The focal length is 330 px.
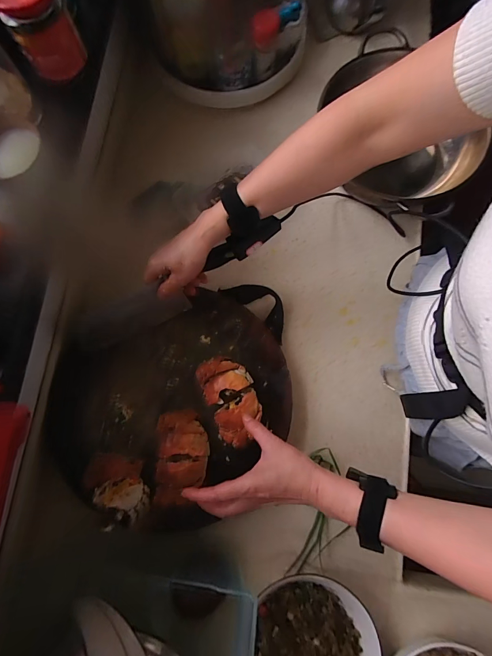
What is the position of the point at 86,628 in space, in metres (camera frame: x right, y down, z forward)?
(-0.191, 0.359, 0.398)

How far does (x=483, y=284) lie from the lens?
214 mm

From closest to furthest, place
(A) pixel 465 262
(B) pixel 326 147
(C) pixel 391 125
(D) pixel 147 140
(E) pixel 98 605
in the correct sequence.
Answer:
(A) pixel 465 262
(C) pixel 391 125
(B) pixel 326 147
(E) pixel 98 605
(D) pixel 147 140

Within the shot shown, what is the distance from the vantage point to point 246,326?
0.489m

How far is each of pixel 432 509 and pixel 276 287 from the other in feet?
1.142

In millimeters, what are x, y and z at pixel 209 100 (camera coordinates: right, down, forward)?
(-64, -403, 561)

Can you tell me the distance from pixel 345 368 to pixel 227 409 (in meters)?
0.208

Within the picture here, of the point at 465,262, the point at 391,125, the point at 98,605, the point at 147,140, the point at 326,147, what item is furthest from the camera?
the point at 147,140

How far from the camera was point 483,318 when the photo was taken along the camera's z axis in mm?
218

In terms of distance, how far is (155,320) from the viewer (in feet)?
1.566

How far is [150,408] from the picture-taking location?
1.523 feet

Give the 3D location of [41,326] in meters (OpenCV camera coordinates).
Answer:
(-0.286, -0.003, 0.447)

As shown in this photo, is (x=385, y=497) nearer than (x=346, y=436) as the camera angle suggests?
Yes

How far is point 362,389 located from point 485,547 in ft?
0.845

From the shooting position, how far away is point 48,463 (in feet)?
1.484

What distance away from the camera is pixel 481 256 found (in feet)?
0.709

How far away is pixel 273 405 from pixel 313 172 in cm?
30.3

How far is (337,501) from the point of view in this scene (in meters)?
0.340

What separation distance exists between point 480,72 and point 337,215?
0.364 metres

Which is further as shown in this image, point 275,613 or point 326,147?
point 275,613

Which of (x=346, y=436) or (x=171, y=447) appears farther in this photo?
(x=346, y=436)

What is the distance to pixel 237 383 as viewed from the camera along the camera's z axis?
0.439 meters

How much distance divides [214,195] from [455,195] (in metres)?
0.364
